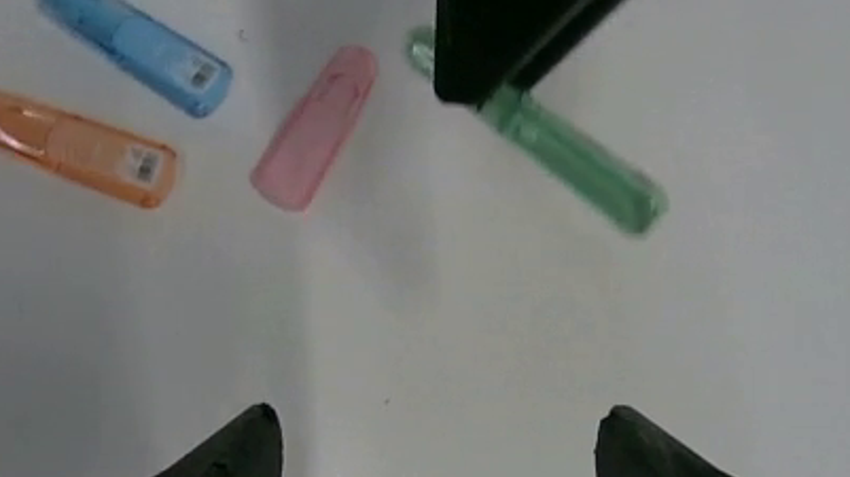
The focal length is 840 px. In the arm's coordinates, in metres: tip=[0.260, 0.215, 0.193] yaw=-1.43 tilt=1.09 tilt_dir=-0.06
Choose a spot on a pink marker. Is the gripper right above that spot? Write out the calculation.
Pink marker: pixel (291, 172)
Spot straight below the gripper: (261, 459)
Gap right in the picture ~ 0.006 m
Gap up in the picture ~ 0.121 m
Picture right, in the arm's axes = (cos(yaw), sin(yaw)) = (cos(-1.43), sin(-1.43)) = (0.140, -0.990)
Picture up, in the arm's axes = (-sin(yaw), cos(yaw)) = (0.990, 0.140)
Move = gap right * picture right + gap up * picture up = 0.006 * (0.140, -0.990) + 0.121 * (0.990, 0.140) = (0.121, 0.011) m
Target = tip + move = (0.260, 0.215) + (0.121, 0.011) = (0.381, 0.226) m
Length of the move = sqrt(0.121**2 + 0.011**2) = 0.121 m
Lined up (within 0.02 m)? 0.121 >= 0.02, so no
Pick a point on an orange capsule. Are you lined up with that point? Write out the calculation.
Orange capsule: pixel (83, 151)
Spot straight below the gripper: (261, 459)
Gap right in the picture ~ -0.076 m
Gap up in the picture ~ 0.120 m
Picture right, in the arm's axes = (cos(yaw), sin(yaw)) = (cos(-1.43), sin(-1.43)) = (0.140, -0.990)
Picture up, in the arm's axes = (-sin(yaw), cos(yaw)) = (0.990, 0.140)
Move = gap right * picture right + gap up * picture up = -0.076 * (0.140, -0.990) + 0.120 * (0.990, 0.140) = (0.108, 0.092) m
Target = tip + move = (0.260, 0.215) + (0.108, 0.092) = (0.368, 0.307) m
Length of the move = sqrt(0.108**2 + 0.092**2) = 0.142 m
Lined up (within 0.02 m)? 0.142 >= 0.02, so no
